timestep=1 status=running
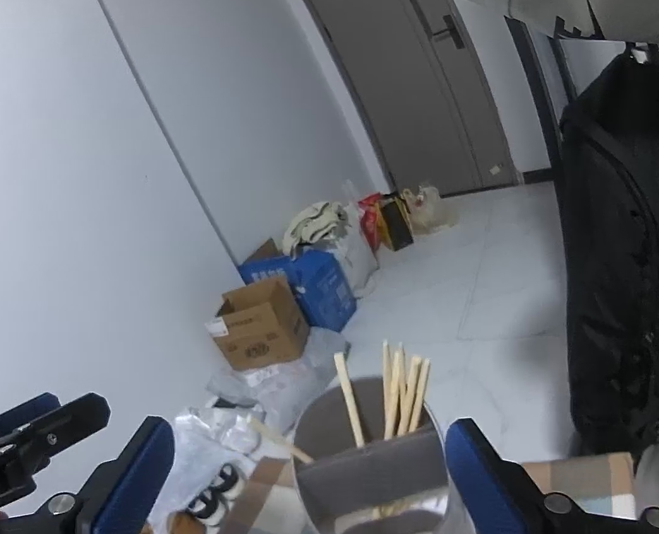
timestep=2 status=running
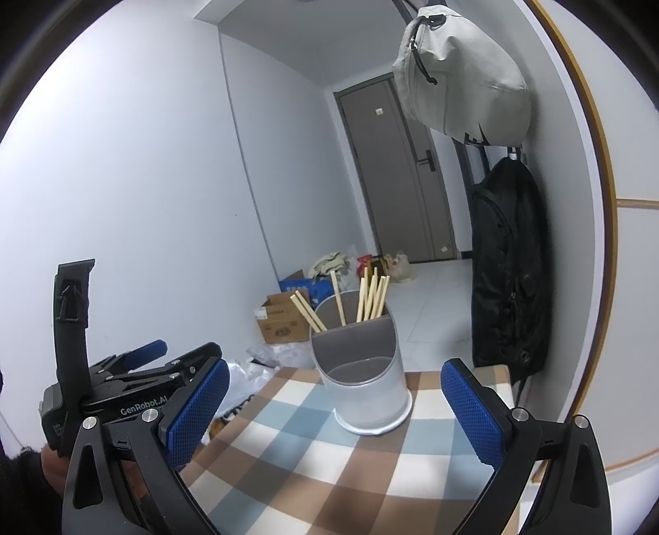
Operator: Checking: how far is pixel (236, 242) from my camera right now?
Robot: 129 centimeters
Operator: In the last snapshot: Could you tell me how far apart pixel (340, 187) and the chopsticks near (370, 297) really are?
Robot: 220 centimeters
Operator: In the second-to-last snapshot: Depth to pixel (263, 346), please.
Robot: 121 centimeters
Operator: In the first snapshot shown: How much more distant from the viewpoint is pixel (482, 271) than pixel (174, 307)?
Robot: 30 centimeters
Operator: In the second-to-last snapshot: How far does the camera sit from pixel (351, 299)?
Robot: 158 centimeters
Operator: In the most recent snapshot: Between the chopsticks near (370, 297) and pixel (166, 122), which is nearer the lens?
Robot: the chopsticks near (370, 297)
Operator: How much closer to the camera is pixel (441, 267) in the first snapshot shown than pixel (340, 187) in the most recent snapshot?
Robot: 67 centimeters
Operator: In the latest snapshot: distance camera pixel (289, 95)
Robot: 171 centimeters
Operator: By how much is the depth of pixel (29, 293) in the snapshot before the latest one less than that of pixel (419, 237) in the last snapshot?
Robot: 165 centimeters
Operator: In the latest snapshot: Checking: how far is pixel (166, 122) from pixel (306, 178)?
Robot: 118 centimeters
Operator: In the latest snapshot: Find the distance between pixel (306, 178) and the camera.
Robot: 186 centimeters
